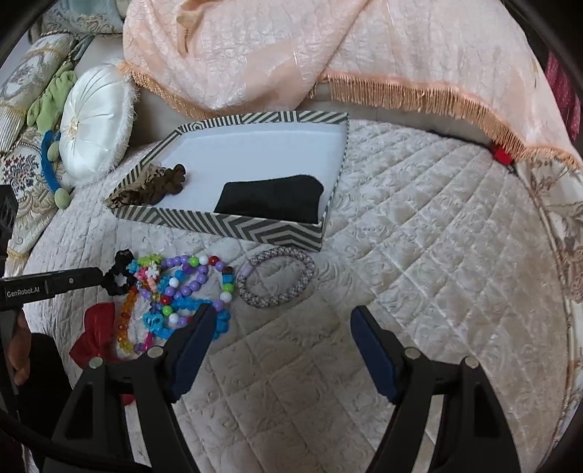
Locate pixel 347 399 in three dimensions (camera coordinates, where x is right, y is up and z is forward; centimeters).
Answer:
(4.2, -9.8, 11.7)

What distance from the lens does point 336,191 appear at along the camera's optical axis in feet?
0.758

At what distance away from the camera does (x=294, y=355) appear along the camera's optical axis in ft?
0.465

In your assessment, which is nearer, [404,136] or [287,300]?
[287,300]

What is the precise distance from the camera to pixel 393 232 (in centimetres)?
18.8

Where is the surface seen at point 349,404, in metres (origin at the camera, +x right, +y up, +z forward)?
(0.044, -0.101, 0.114)

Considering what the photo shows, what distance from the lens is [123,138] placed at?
382 mm

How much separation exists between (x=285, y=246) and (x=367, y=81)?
0.992ft

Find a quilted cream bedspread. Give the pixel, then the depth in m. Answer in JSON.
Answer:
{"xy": [418, 254], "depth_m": 0.170}

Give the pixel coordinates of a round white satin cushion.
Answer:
(95, 120)

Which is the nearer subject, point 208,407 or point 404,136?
point 208,407

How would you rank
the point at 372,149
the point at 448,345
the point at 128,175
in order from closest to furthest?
the point at 448,345
the point at 372,149
the point at 128,175

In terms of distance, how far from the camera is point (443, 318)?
13.3 cm

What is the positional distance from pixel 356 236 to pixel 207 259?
136mm

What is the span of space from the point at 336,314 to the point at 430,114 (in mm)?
372

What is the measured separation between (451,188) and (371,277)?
0.169 metres

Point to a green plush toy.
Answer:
(47, 102)

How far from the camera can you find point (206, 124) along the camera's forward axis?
358 millimetres

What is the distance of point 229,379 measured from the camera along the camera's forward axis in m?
0.136

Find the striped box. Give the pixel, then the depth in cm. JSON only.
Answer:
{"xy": [284, 233], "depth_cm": 17.9}

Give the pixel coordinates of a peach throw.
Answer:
(291, 54)

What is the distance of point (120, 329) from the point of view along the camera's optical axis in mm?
163
